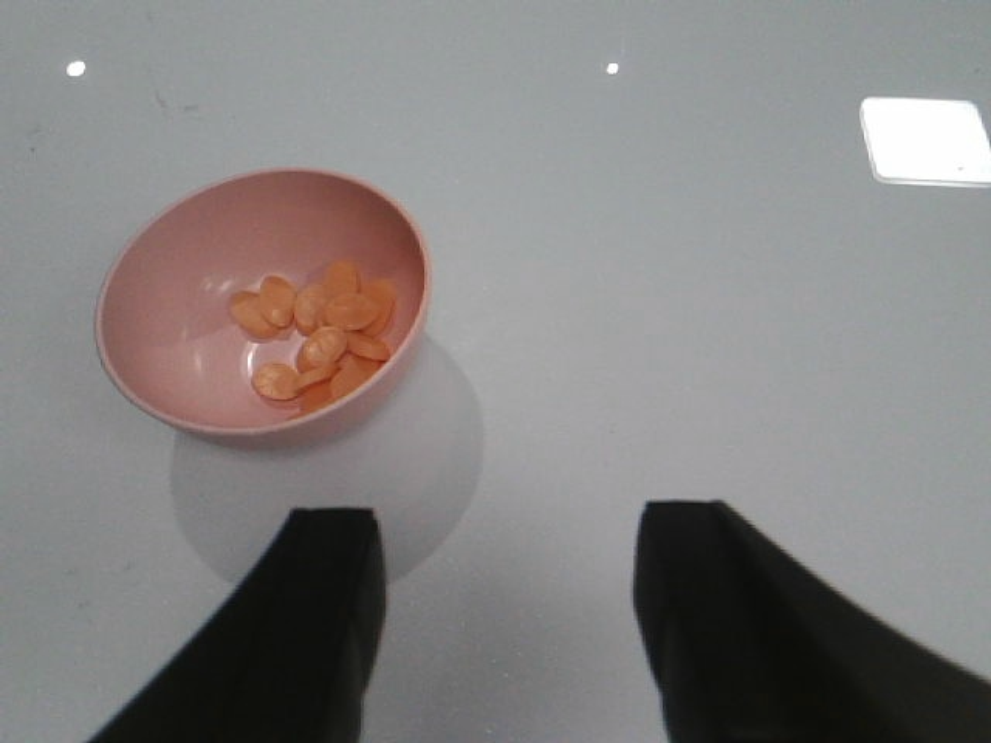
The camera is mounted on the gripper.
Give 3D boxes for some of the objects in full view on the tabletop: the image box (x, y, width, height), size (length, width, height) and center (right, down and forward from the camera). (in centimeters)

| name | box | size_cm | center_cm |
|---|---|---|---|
| pink bowl | [96, 170, 334, 277] | [13.4, 13.3, 5.6] | [-9.2, -1.9, 33.4] |

